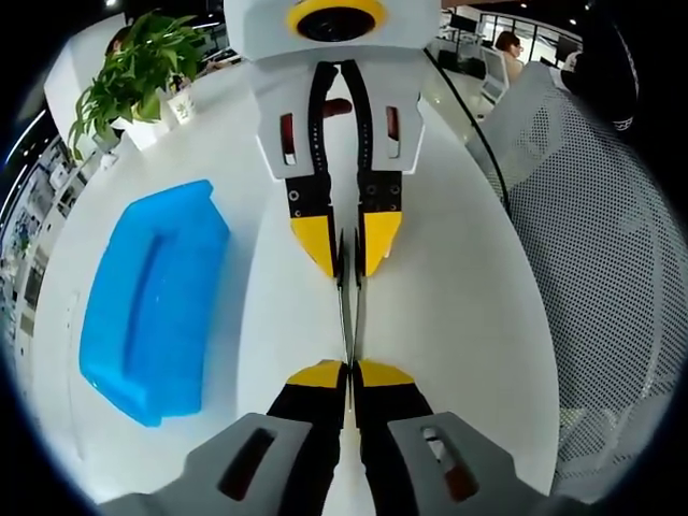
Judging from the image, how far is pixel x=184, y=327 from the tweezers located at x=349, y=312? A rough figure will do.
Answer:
11 cm.
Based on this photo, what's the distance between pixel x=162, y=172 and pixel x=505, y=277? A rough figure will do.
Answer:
46 cm.
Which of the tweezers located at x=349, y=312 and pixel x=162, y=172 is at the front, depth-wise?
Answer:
The tweezers located at x=349, y=312.
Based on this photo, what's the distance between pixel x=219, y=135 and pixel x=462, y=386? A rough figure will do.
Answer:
43 cm.
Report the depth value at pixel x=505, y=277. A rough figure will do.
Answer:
14 cm.
